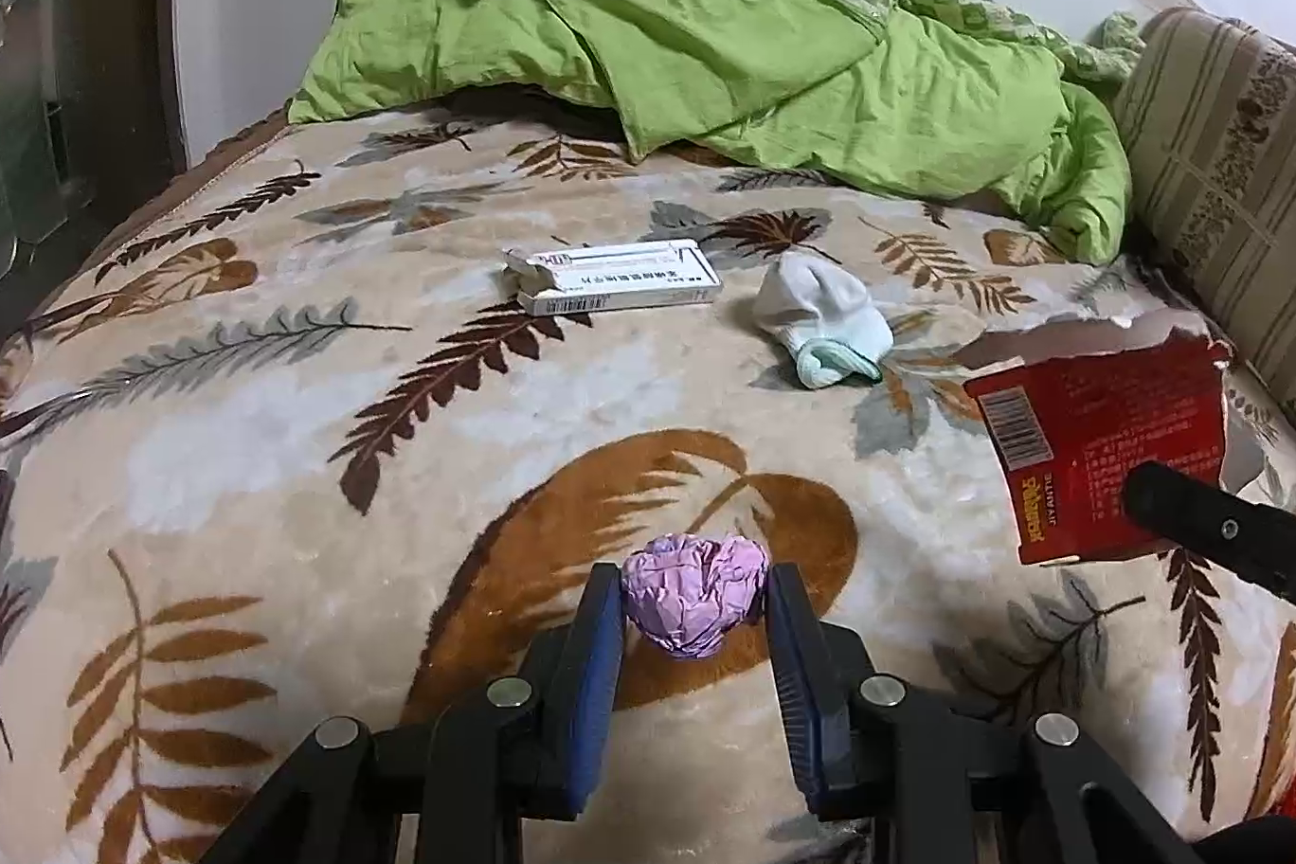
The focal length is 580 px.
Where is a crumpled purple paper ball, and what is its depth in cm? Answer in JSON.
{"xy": [693, 595], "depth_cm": 10.7}
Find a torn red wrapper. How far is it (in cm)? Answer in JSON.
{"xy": [1101, 443], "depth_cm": 13.4}
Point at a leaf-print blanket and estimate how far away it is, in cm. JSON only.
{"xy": [252, 405], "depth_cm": 21.1}
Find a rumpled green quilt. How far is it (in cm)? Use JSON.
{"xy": [698, 27], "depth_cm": 47.4}
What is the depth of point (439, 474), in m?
0.206
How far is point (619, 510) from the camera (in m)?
0.211
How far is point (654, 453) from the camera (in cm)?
23.8
